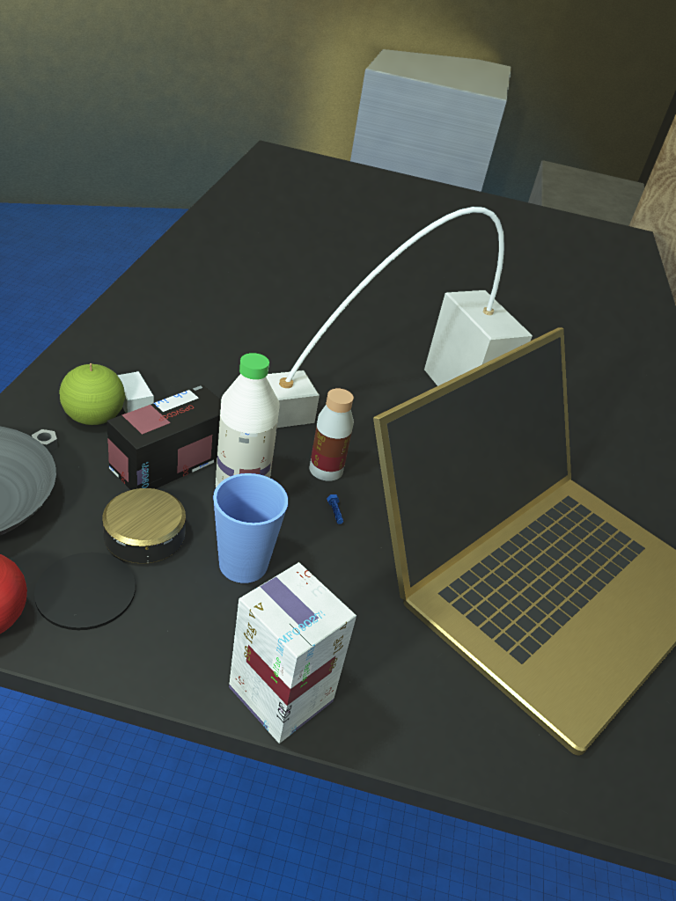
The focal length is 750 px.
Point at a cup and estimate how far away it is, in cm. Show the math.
Location: (244, 538)
Opposite edges: (250, 473), (250, 582)
Size in pixels = 582 - 473 = 109 px
Actual size ~ 11.3 cm
Depth = focal length * actual size / size in pixels = 750 * 11.3 / 109 = 77.8 cm
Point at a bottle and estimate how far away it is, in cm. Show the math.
Location: (247, 421)
Opposite edges: (220, 419), (277, 423)
Size in pixels = sqrt((277 - 220)**2 + (423 - 419)**2) = 57 px
Actual size ~ 6.1 cm
Depth = focal length * actual size / size in pixels = 750 * 6.1 / 57 = 80.3 cm
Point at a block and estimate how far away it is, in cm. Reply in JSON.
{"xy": [135, 391], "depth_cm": 96.1}
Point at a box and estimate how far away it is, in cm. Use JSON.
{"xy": [289, 649], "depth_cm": 57.9}
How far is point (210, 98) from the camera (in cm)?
319.8
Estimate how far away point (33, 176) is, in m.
3.20
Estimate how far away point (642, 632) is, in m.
0.80
